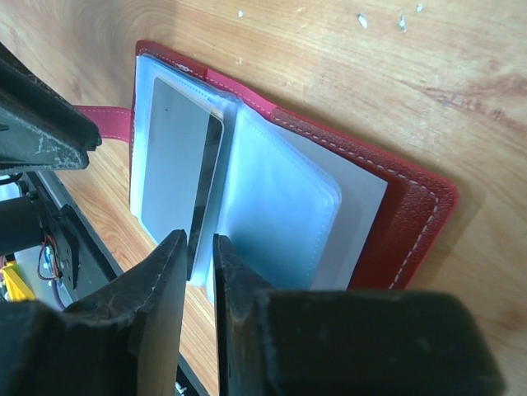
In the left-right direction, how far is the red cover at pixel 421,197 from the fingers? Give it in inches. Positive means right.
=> 2.3
